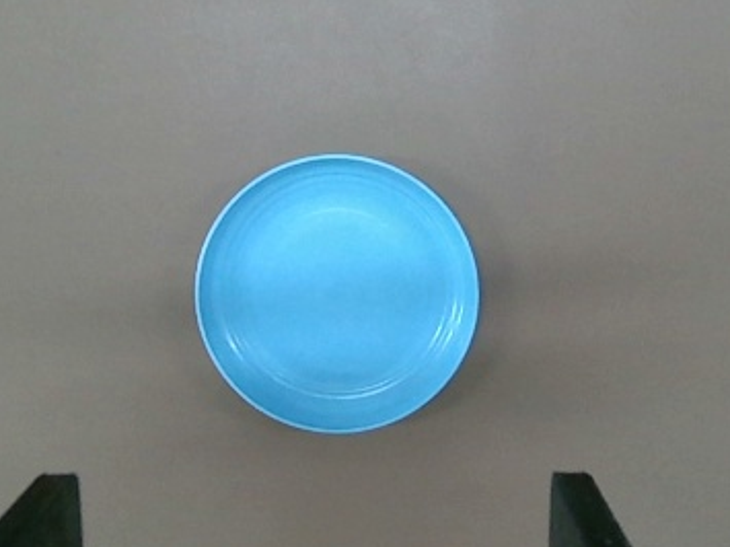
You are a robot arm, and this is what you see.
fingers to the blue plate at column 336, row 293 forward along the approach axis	16.0in
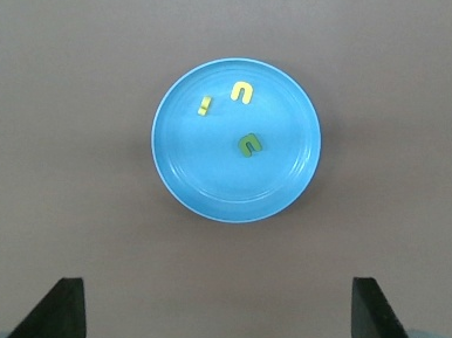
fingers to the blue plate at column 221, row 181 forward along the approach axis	15.3in
